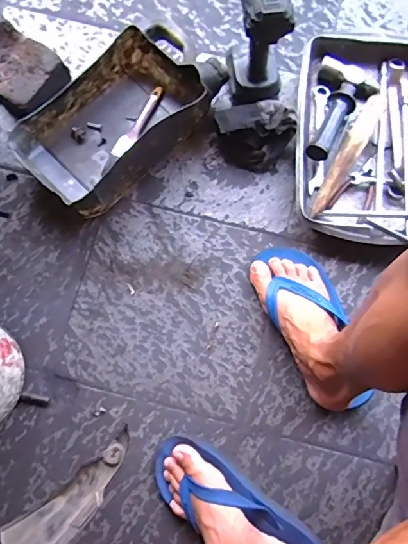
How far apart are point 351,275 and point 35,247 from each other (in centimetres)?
50.4

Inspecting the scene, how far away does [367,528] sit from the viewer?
0.63 m

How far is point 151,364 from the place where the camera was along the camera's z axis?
0.68 metres

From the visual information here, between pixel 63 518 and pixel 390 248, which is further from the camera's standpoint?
pixel 390 248

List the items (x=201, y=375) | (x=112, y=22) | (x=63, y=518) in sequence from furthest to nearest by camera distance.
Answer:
(x=112, y=22) > (x=201, y=375) > (x=63, y=518)

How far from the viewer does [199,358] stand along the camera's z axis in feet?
2.23

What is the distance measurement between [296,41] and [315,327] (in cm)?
52.8

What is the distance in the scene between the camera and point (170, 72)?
72.0cm

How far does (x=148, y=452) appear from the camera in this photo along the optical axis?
0.66m

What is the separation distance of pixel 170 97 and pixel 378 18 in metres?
0.41

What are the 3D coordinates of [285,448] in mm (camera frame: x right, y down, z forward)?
(122, 262, 655)

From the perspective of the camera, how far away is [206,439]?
0.66 m

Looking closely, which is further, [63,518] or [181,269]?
[181,269]

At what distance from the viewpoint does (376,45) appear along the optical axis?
73.7 centimetres

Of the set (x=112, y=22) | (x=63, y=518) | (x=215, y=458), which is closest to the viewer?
(x=63, y=518)

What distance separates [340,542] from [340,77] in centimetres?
72.5

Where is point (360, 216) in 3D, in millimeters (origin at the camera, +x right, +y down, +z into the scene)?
(243, -87, 674)

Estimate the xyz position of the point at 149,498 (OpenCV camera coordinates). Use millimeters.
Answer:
(-77, 327, 648)

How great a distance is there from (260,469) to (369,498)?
16.4 cm

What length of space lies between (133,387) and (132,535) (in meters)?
0.20

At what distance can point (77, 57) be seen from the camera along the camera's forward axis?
0.78 metres

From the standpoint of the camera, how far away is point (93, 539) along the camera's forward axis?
0.64 m
